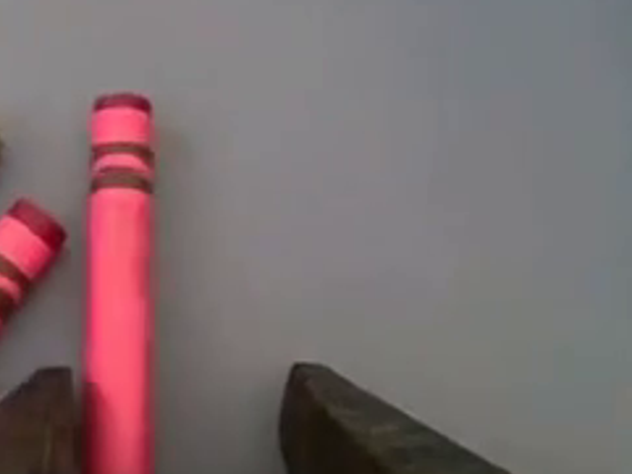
What depth does the camera see the spot at 483,87 at?
A: 70 mm
B: 445 mm
C: 240 mm
D: 130 mm
-> D: 130 mm
I want to know how far the spot at 30,72 is from the camera.
A: 56 mm
B: 117 mm
-> B: 117 mm
How far off is the spot at 142,3 from whoever took this picture?
A: 123 mm
B: 239 mm
-> A: 123 mm
Next: the spot at 420,284 or the spot at 61,464, which is closer to the camera?
A: the spot at 61,464
B: the spot at 420,284
-> A: the spot at 61,464
